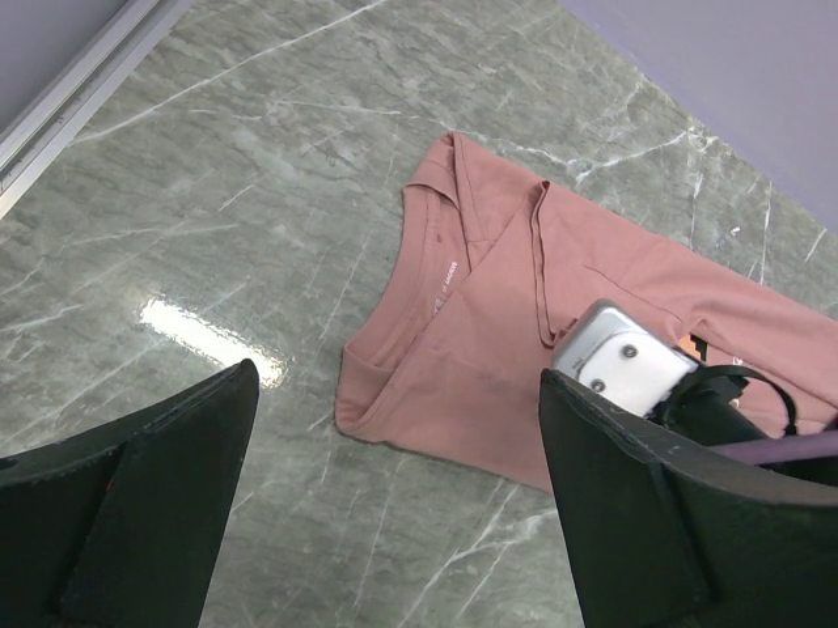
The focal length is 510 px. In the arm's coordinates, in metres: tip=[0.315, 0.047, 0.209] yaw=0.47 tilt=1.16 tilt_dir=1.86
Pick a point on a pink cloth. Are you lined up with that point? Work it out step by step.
Pink cloth: at (507, 254)
Where the gripper would land if lowered vertically: (290, 413)
Gap right in the picture ~ 0.152 m
Gap up in the picture ~ 0.126 m
Picture right, in the arm's axes = (cos(yaw), sin(yaw)) = (cos(0.47), sin(0.47)) = (0.892, 0.453)
Picture up, in the arm's axes = (-sin(yaw), cos(yaw)) = (-0.453, 0.892)
Move = gap right * picture right + gap up * picture up = 0.152 * (0.892, 0.453) + 0.126 * (-0.453, 0.892) = (0.079, 0.181) m
Target = tip + move = (0.315, 0.047) + (0.079, 0.181) = (0.394, 0.228) m
Distance to move = sqrt(0.079**2 + 0.181**2) = 0.197 m
Lined up (within 0.02 m)? 0.197 >= 0.02, so no
